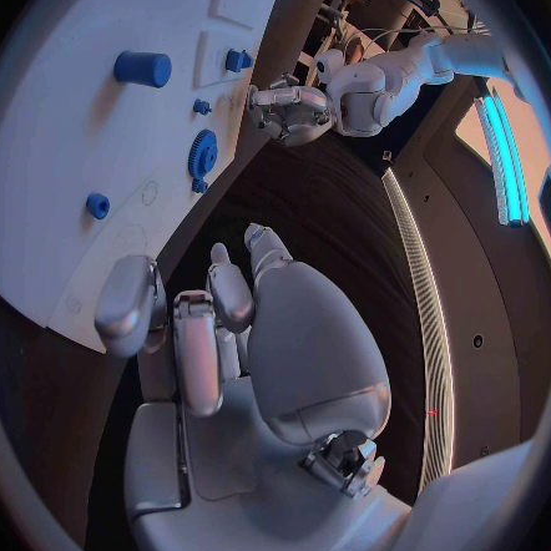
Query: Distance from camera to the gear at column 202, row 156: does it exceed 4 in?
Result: yes
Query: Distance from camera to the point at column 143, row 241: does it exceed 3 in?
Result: yes
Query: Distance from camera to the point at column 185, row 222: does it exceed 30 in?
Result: no
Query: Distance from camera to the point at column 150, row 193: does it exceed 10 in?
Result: no
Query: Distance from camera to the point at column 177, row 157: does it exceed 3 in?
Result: yes
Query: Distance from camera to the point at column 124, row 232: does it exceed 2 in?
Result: yes
